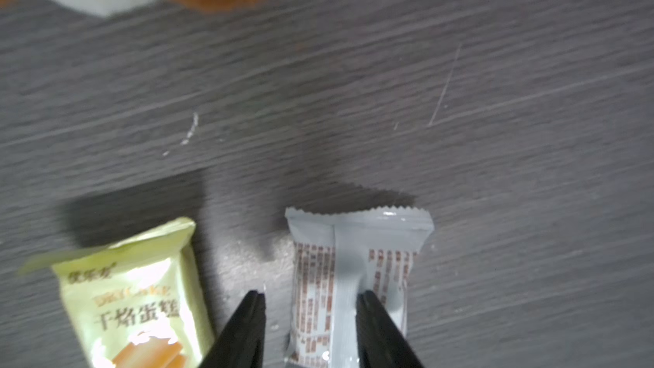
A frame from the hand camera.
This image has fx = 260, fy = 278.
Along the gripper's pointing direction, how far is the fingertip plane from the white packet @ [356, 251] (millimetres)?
The white packet @ [356, 251] is 7 mm ahead.
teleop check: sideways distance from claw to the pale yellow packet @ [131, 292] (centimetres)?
Around 6.9 cm left.
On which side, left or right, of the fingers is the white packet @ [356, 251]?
Right, that's it.
